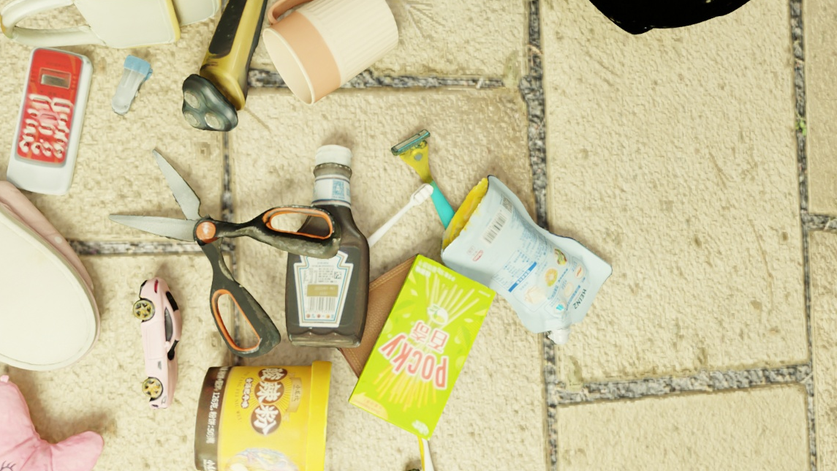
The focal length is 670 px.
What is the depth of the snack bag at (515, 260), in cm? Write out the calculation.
Opposite edges: (457, 211), (587, 312)
Real span across the line of sight: about 17.1 cm
Span in the image = sqrt((587 - 457)^2 + (312 - 211)^2) = 165 px
Depth = focal length * real span / span in the image = 670 * 17.1 / 165 = 69.4 cm
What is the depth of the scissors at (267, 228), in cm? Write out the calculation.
Opposite edges: (110, 218), (275, 326)
Real span across the line of sight: about 18.3 cm
Span in the image = sqrt((275 - 110)^2 + (326 - 218)^2) = 197 px
Depth = focal length * real span / span in the image = 670 * 18.3 / 197 = 62.2 cm
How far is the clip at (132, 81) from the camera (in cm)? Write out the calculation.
Opposite edges: (141, 59), (118, 114)
Real span across the line of sight: about 5.8 cm
Span in the image = sqrt((141 - 118)^2 + (114 - 59)^2) = 60 px
Depth = focal length * real span / span in the image = 670 * 5.8 / 60 = 64.8 cm
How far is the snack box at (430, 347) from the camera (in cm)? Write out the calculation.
Opposite edges: (455, 271), (387, 422)
Real span across the line of sight: about 15.8 cm
Span in the image = sqrt((455 - 387)^2 + (422 - 271)^2) = 166 px
Depth = focal length * real span / span in the image = 670 * 15.8 / 166 = 63.8 cm
